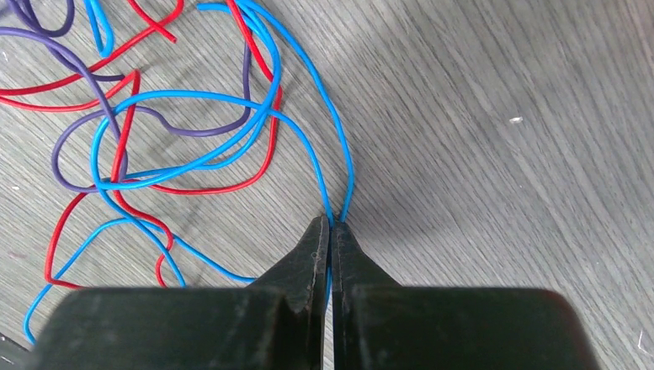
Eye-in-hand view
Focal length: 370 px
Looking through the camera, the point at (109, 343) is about 3 centimetres away.
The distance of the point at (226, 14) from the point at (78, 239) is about 13 centimetres.
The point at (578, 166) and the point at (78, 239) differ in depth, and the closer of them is the point at (578, 166).
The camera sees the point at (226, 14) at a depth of 12 centimetres.
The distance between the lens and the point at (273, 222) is 15 centimetres.
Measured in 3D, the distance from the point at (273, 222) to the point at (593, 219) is 13 centimetres.
